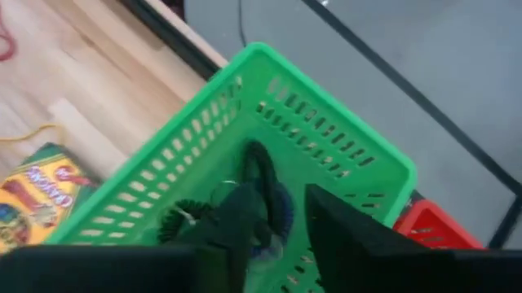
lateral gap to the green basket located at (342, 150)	right: 4.0 cm
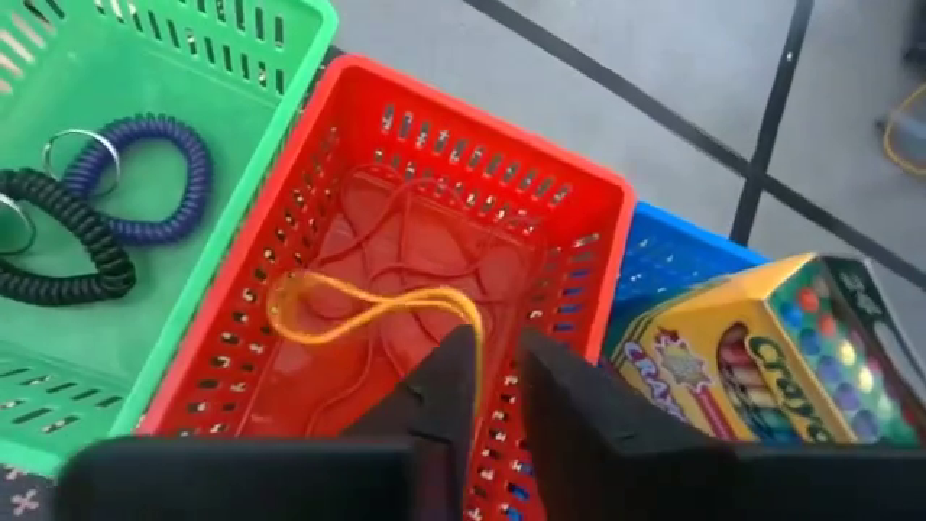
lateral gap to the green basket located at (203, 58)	left: 11.3 cm
